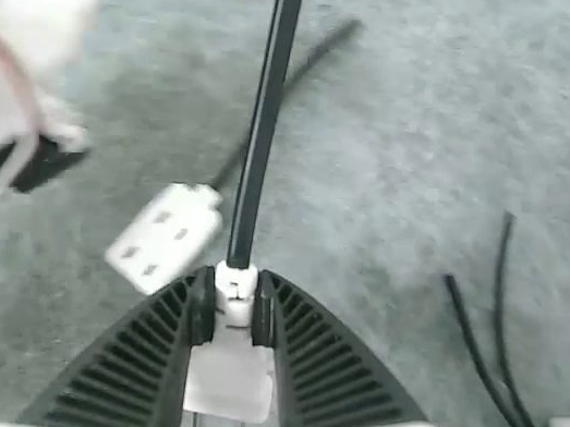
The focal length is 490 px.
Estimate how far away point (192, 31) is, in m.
0.278
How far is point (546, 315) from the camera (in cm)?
24.6
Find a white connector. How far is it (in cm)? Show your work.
Location: (156, 248)
Opposite edges: (129, 280), (210, 187)
Span in the image = √((210 - 129)² + (280 - 187)²) = 123 px
True span ≈ 6.2 cm
Distance from the camera = focal length · true span / span in the image = 490 · 6.2 / 123 = 24.7 cm
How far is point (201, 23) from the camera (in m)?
0.279
